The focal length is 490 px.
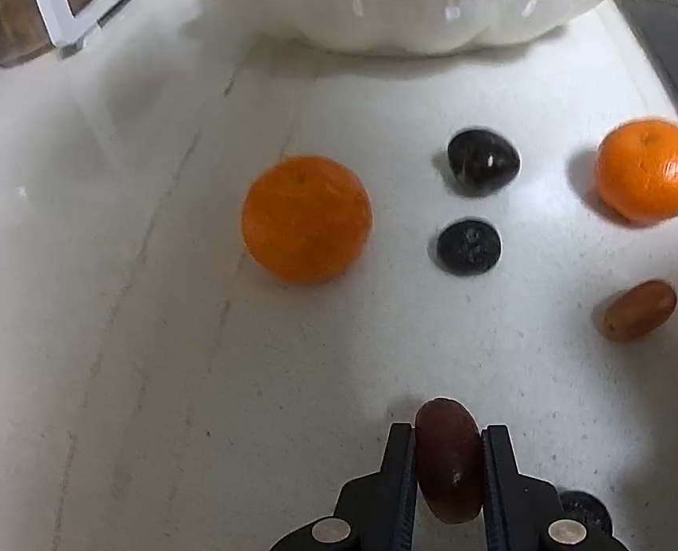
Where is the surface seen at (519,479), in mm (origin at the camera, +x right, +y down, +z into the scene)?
(34, 40, 84)

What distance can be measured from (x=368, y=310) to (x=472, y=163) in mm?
68

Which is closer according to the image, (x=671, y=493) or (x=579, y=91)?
(x=671, y=493)

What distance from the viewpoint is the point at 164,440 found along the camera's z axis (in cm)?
14.8

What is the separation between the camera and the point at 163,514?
134 mm

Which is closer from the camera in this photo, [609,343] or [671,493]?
[671,493]

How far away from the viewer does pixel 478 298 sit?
164 millimetres

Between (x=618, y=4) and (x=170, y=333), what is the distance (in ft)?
1.289

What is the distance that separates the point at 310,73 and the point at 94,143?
0.428 feet

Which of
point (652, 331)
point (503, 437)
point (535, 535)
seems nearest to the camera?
point (535, 535)

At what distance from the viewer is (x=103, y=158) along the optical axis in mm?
241

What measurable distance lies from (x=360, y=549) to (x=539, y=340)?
4.17 inches

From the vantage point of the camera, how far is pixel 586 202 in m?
0.185

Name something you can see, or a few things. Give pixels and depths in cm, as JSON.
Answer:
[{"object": "oblong red-orange fruit", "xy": [637, 310], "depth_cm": 14.0}, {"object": "blueberry", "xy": [470, 246], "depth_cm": 16.3}, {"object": "dark red grape", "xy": [450, 463], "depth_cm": 10.4}, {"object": "dark cherry", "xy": [483, 159], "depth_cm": 17.6}, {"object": "scalloped white bowl", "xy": [406, 6], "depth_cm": 19.4}]

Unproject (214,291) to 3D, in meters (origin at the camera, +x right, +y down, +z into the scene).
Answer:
(-0.047, 0.005, 0.179)

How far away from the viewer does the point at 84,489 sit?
0.141m

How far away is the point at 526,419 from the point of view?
13.7cm

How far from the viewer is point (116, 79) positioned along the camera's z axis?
0.964 ft
